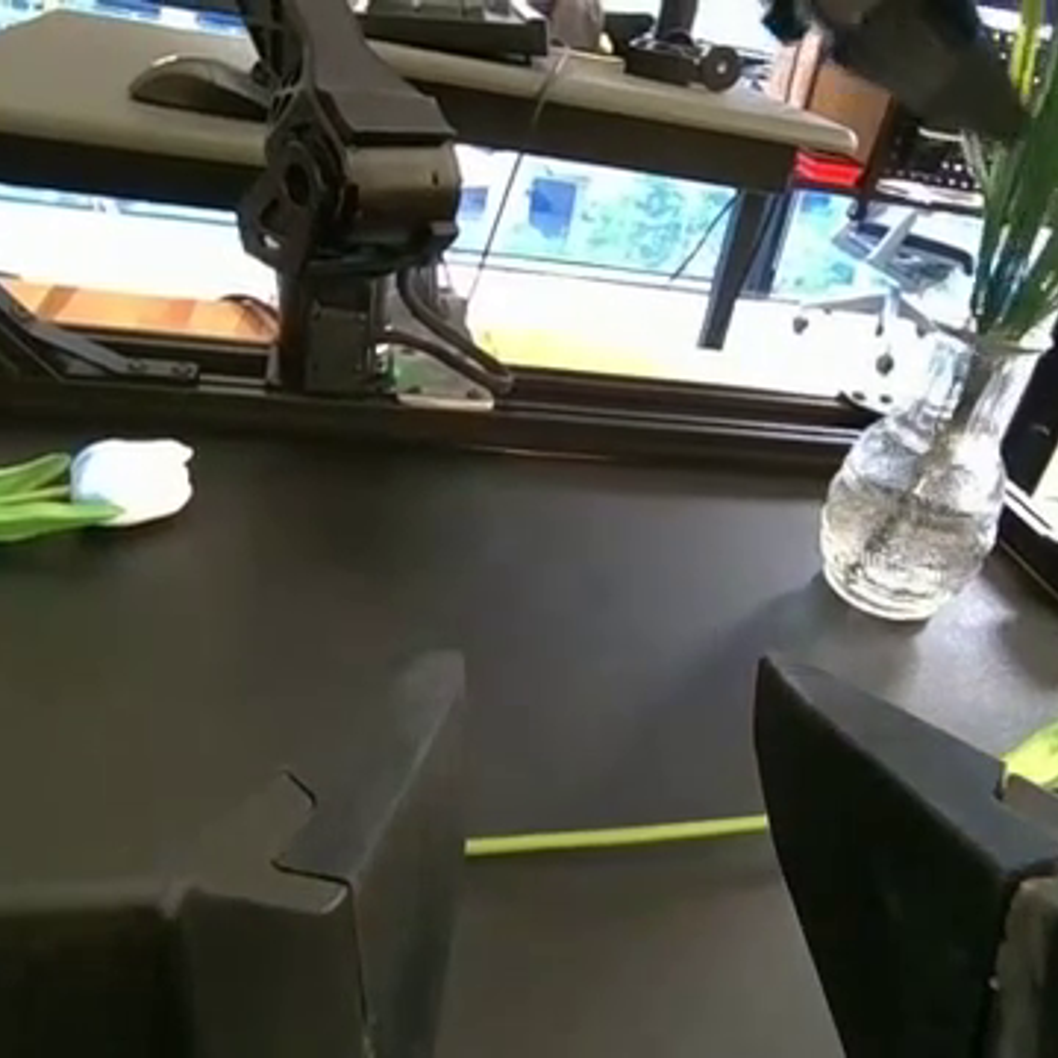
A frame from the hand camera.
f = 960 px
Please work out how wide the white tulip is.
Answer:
1.8 inches.
